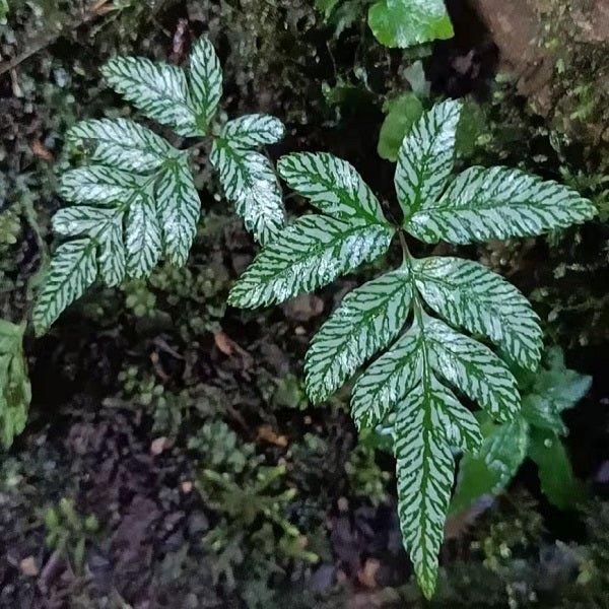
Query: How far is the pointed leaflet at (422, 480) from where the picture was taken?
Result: 11.3 inches.
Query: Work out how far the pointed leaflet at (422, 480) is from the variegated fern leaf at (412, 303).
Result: 1.8 inches.
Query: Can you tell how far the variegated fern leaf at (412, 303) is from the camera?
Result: 11.9 inches.
